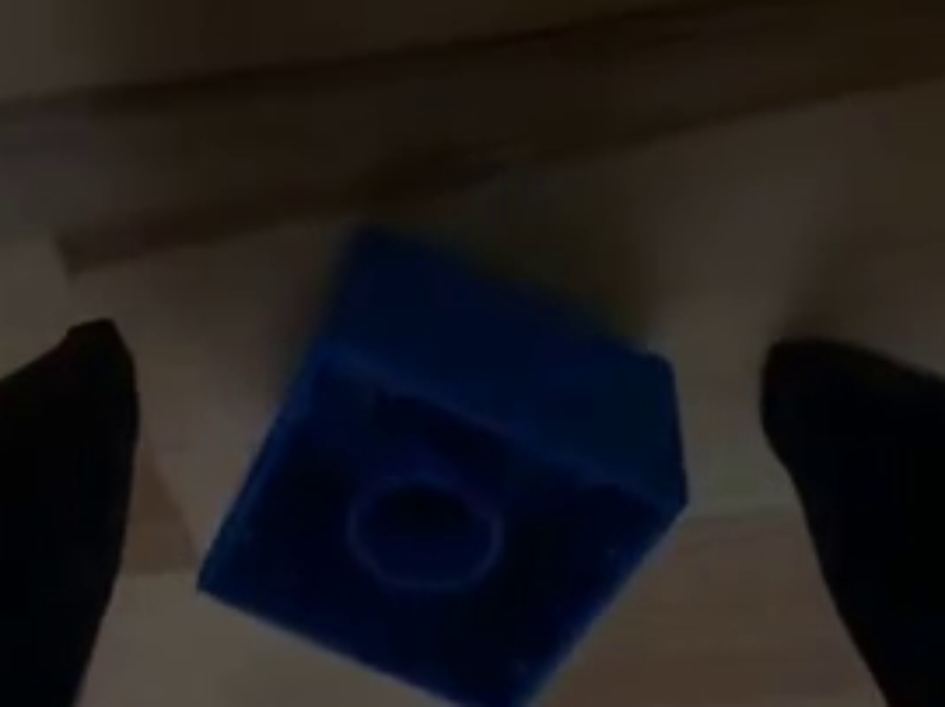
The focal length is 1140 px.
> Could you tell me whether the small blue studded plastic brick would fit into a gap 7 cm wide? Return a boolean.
True
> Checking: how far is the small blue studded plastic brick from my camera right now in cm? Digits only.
9.4
